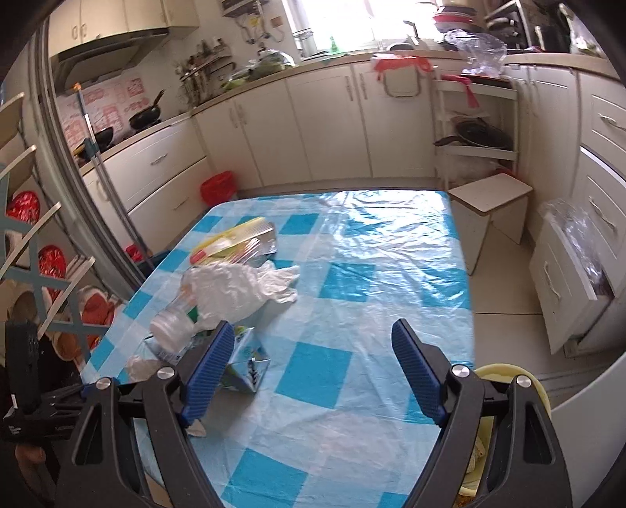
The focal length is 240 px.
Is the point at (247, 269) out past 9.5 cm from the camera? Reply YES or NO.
YES.
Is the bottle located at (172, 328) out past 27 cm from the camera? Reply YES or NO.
NO.
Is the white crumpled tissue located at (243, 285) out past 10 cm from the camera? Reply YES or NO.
YES.
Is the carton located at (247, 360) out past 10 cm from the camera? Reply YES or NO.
YES.
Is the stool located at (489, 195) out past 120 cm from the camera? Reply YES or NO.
NO.
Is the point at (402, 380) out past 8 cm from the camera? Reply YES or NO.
YES.
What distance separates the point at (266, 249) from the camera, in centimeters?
34.2
